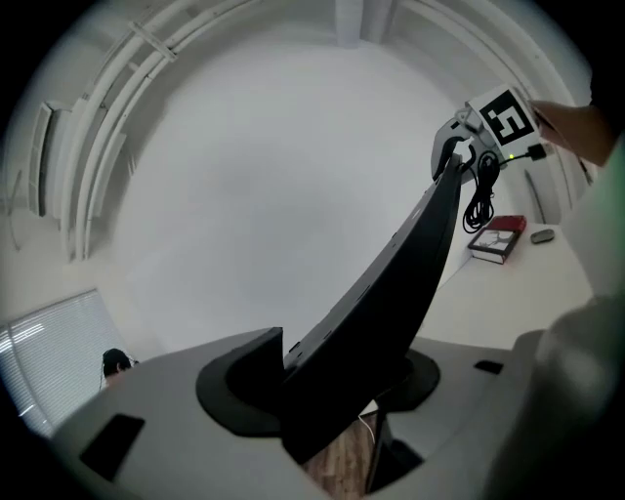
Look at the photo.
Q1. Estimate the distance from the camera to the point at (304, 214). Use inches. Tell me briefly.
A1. The camera is 21.8 in from the point at (304, 214).

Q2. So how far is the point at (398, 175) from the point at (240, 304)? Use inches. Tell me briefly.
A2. Just about 35.5 in.

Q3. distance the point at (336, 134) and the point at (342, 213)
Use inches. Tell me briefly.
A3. My estimate is 12.8 in.

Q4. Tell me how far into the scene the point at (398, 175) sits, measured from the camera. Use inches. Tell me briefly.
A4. That's 19.4 in.

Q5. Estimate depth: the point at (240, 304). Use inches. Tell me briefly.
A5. I'd estimate 25.9 in.

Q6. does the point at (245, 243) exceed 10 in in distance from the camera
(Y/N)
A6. Y

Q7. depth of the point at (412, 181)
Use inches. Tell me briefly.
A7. I'd estimate 19.3 in.

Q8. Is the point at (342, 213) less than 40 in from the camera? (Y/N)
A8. Y

